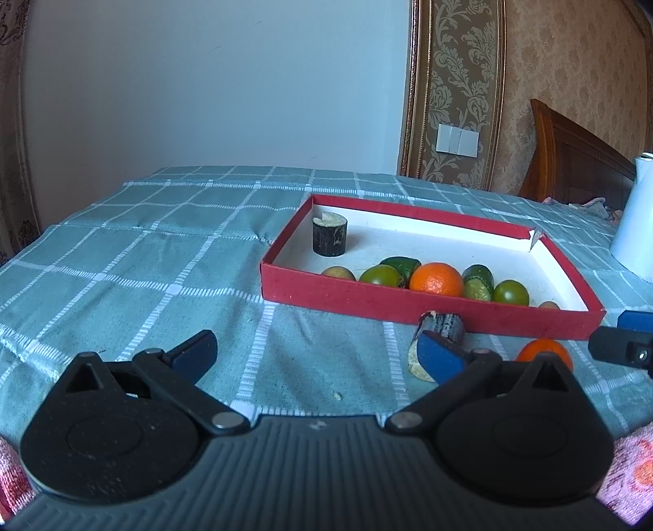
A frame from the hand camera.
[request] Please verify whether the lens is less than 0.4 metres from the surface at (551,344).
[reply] Yes
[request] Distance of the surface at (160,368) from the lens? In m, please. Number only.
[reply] 0.079
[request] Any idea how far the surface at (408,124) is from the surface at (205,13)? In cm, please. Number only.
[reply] 68.3
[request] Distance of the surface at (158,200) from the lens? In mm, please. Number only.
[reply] 441
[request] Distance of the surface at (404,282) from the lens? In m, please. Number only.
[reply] 0.235
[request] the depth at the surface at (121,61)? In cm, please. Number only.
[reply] 61.0
